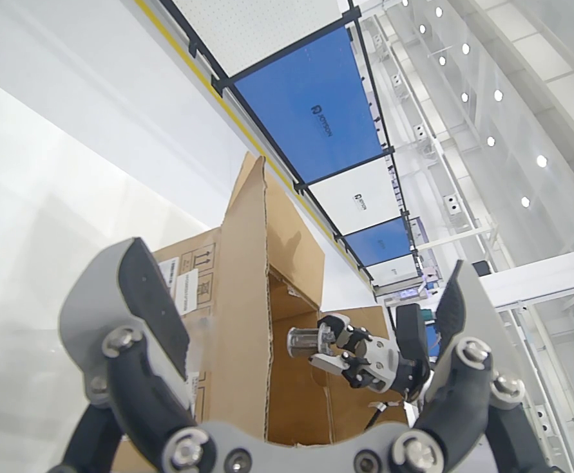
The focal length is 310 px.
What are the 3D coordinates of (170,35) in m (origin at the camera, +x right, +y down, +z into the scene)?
(-0.766, -1.324, 2.051)

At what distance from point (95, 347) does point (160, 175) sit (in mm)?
1641

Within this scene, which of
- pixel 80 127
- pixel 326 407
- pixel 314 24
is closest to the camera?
pixel 326 407

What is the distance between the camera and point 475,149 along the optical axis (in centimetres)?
648.7

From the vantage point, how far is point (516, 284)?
4.977 meters

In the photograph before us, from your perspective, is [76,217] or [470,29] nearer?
[76,217]

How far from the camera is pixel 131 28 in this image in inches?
66.92

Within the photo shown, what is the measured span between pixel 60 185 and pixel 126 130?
4.129 ft

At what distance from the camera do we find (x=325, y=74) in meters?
2.422

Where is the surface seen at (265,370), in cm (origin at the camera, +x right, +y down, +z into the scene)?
(-1.3, 8.1, 18.2)

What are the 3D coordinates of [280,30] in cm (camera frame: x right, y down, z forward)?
(-4.5, -141.2, 212.2)

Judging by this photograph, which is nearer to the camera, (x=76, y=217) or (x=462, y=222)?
(x=76, y=217)

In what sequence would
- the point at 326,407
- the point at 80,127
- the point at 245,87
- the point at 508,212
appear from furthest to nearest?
the point at 508,212 > the point at 245,87 > the point at 80,127 > the point at 326,407

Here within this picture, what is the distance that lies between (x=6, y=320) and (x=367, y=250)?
16.137 feet

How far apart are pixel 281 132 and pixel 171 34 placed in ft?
3.826

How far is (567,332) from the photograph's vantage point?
5.424 metres

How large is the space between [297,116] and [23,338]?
2.734 m

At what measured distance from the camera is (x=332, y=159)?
10.634ft

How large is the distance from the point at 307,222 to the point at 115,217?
127.90 inches

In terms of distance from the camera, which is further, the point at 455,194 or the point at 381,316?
the point at 455,194

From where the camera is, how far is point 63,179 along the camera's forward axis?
378 mm

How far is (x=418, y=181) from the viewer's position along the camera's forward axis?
21.378 feet

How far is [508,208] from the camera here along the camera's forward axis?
607.8 centimetres
